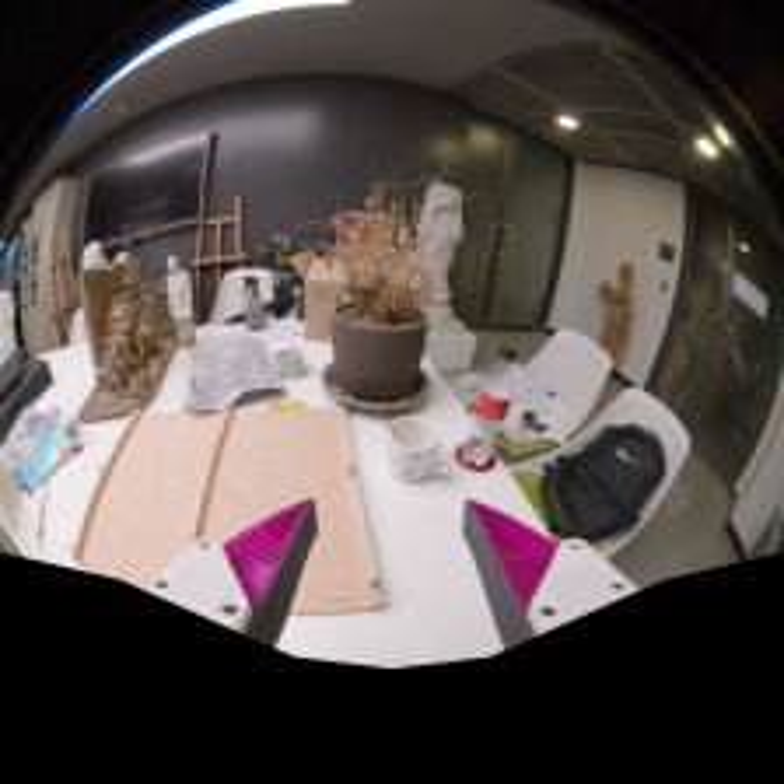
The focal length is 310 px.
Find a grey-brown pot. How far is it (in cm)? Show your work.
Pixel: (372, 362)
Edges: (333, 350), (416, 361)
Size in pixels = sqrt((416 - 333)**2 + (361 - 350)**2) = 84 px
Actual size ~ 18.7 cm
Distance = focal length * actual size / size in pixels = 310 * 18.7 / 84 = 69.0 cm
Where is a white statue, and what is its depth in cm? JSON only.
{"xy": [176, 281], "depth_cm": 189.7}
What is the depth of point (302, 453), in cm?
56.2
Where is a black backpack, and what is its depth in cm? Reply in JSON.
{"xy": [600, 491], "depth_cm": 73.8}
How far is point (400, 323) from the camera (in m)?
0.675
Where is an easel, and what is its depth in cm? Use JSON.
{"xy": [239, 257], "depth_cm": 208.2}
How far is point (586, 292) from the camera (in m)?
3.180
